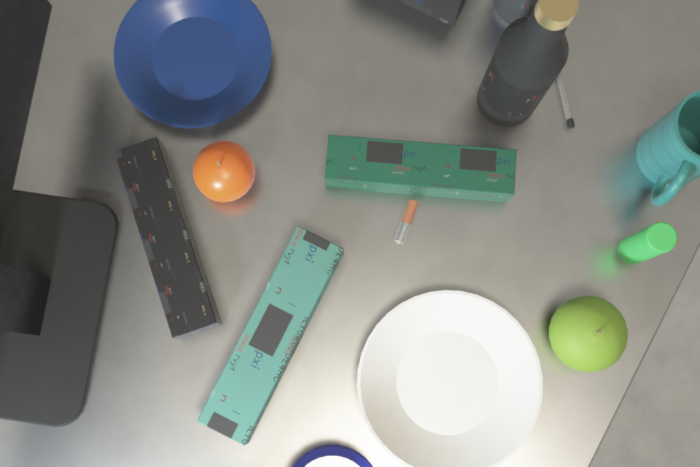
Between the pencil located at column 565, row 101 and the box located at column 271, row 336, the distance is 37.6 cm.
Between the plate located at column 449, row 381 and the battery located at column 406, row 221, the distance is 16.0 cm.
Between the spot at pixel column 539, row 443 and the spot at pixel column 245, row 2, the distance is 52.3 cm.
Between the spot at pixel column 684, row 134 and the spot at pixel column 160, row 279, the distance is 53.6 cm.
